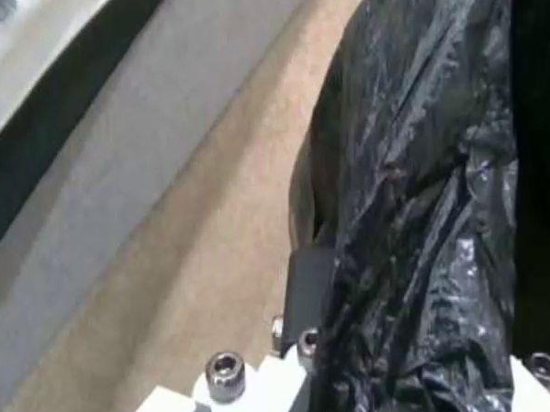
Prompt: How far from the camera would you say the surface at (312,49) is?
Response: Roughly 67.3 cm from the viewpoint.

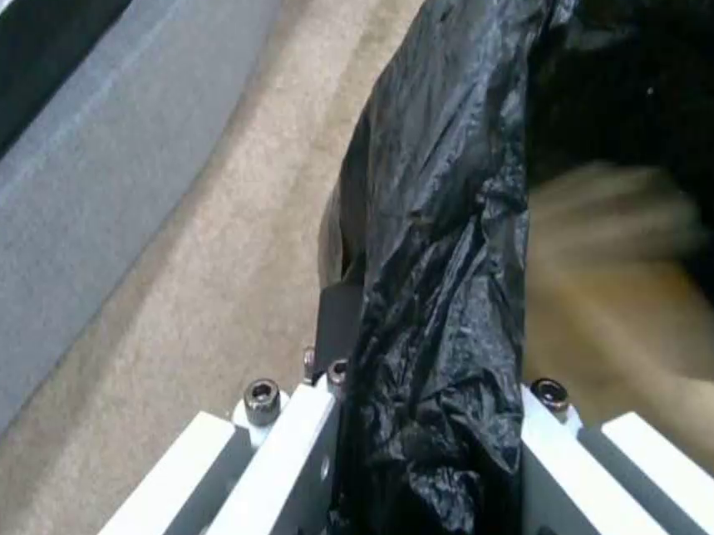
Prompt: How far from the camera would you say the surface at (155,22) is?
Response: Roughly 40.1 cm from the viewpoint.

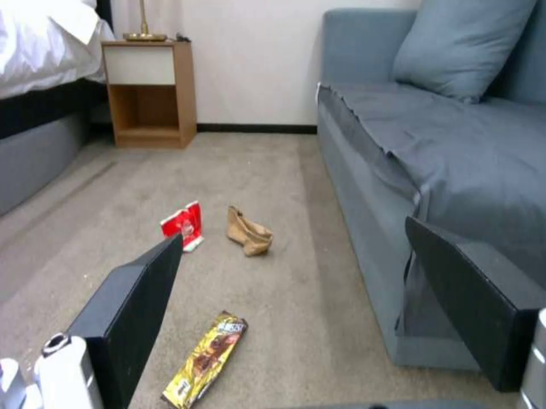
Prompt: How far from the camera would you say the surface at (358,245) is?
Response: Roughly 73.6 cm from the viewpoint.

